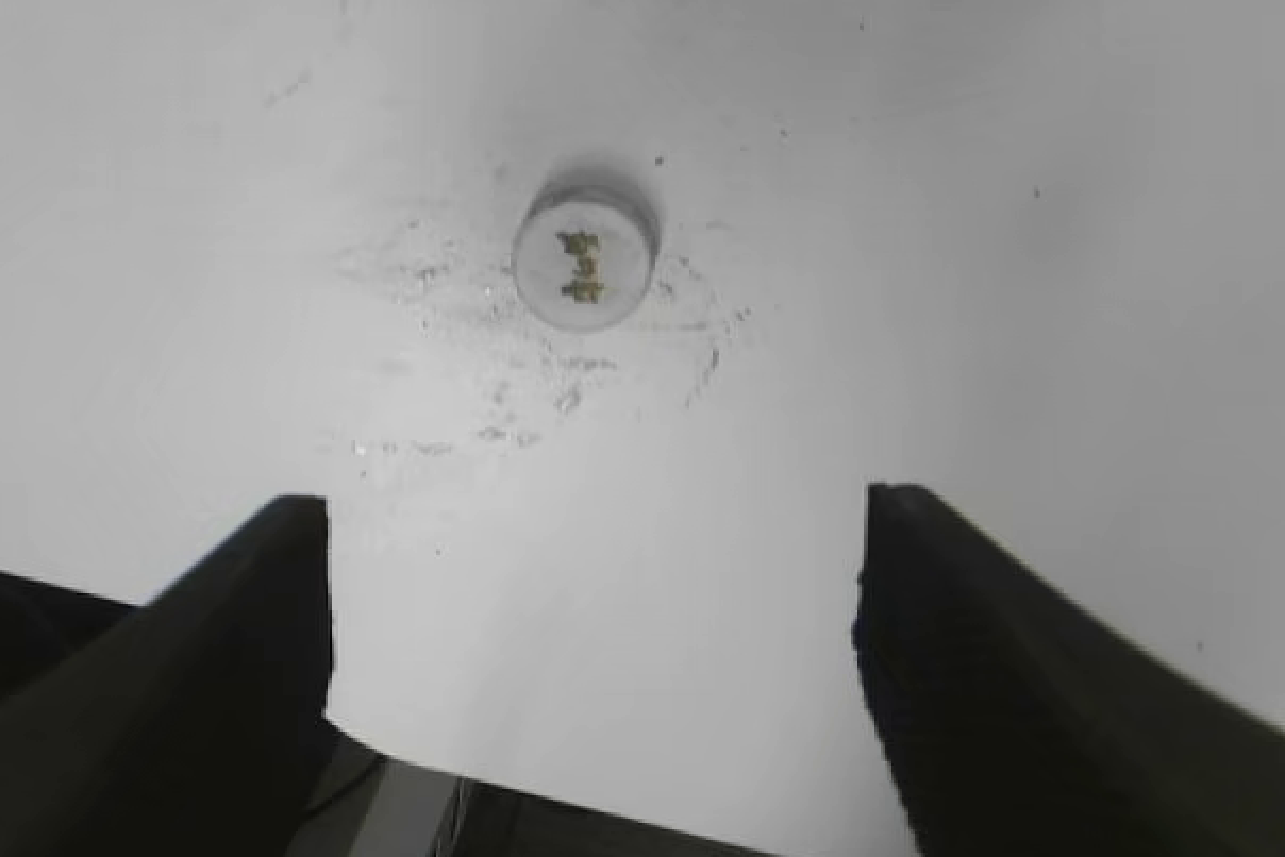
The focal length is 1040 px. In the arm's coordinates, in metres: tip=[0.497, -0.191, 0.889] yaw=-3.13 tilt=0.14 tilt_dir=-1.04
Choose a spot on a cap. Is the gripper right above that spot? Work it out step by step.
Cap: at (586, 254)
Going straight down, the gripper lands at: (622, 334)
Error right in the picture ~ -0.007 m
Error up in the picture ~ 0.016 m
Picture right, in the arm's axes = (cos(yaw), sin(yaw)) = (cos(-3.13), sin(-3.13)) = (-1.000, -0.012)
Picture up, in the arm's axes = (-sin(yaw), cos(yaw)) = (0.012, -1.000)
Move = error right * picture right + error up * picture up = -0.007 * (-1.000, -0.012) + 0.016 * (0.012, -1.000) = (0.007, -0.016) m
Target = tip + move = (0.497, -0.191) + (0.007, -0.016) = (0.504, -0.207) m
Length of the move = sqrt(0.007**2 + (-0.016)**2) = 0.017 m
Lined up (within 0.02 m)? 0.017 < 0.02, so yes
